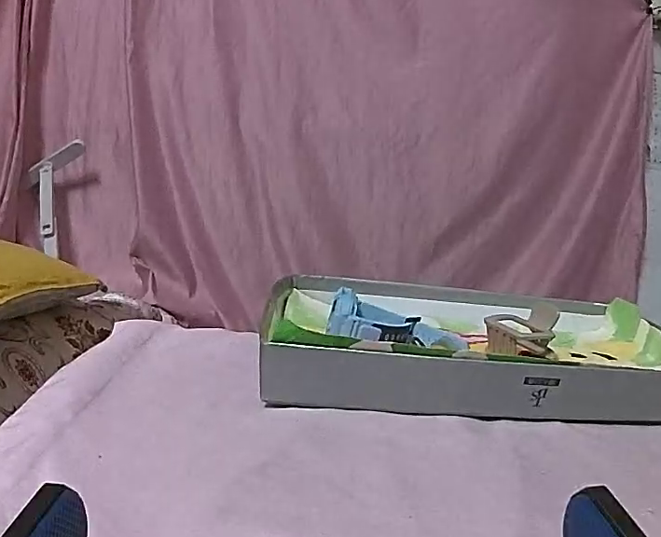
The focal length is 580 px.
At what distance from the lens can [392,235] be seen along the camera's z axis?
53.71 inches

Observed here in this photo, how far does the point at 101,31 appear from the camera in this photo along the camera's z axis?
1.29 metres

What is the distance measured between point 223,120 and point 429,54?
511 mm

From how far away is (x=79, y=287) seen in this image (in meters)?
0.86

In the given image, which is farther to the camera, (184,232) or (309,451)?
(184,232)

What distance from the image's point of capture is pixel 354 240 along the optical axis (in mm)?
1373

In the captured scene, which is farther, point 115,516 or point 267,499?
point 267,499

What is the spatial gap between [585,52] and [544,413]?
3.993 feet

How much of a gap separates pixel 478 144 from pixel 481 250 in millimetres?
256

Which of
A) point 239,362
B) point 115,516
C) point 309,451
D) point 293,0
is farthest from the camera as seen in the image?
point 293,0

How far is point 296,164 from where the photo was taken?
1.35 metres

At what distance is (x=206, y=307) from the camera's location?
140.2cm

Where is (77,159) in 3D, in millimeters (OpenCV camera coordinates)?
(-645, -291, 1360)

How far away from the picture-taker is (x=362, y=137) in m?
1.33

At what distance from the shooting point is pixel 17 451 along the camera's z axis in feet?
0.78

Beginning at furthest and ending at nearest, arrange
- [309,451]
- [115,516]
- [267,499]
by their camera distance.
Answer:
[309,451] > [267,499] > [115,516]

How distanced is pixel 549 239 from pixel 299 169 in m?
0.63

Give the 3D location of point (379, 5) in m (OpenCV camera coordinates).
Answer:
(0.116, -0.627, 1.257)

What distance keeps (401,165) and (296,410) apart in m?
1.08

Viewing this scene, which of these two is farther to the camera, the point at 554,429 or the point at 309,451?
the point at 554,429

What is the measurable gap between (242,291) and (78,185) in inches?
20.24

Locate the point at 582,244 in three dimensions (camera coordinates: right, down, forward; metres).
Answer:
(0.619, -0.069, 1.322)

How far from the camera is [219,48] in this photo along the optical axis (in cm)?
130.3
